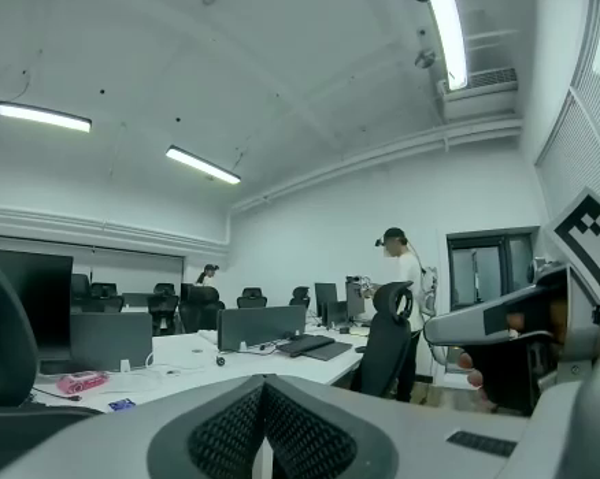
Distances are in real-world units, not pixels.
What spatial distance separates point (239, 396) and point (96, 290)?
104.15 inches

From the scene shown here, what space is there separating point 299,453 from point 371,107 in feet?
10.962

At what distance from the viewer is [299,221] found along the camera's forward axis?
142.92 inches

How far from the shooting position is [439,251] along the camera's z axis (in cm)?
235.9

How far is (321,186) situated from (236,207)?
184.8 cm

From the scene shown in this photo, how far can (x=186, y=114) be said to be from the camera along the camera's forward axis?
7.980ft

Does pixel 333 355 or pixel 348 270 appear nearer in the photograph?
pixel 333 355

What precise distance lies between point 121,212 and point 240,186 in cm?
237.1

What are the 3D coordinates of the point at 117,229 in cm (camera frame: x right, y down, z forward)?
(-280.4, -26.9, 248.4)

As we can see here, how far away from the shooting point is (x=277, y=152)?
346.7 cm

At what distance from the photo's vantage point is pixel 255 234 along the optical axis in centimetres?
415.4

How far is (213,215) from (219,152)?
1367 millimetres

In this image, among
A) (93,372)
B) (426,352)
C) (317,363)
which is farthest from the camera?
(426,352)

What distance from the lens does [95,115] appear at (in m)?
1.823

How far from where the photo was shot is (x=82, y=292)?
88.4 cm

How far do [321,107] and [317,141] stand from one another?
2.201ft

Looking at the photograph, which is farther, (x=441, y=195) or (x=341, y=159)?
(x=341, y=159)

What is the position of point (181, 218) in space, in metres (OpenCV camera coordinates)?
(-2.196, -0.460, 3.504)

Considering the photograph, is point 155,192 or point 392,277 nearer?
point 392,277

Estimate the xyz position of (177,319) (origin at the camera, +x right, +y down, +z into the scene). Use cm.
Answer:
(-198.0, 127.9, 280.4)

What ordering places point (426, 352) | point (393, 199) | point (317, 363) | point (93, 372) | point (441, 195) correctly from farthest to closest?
point (393, 199), point (441, 195), point (426, 352), point (317, 363), point (93, 372)

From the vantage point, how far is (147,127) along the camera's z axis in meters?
2.390

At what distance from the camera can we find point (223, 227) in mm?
4277
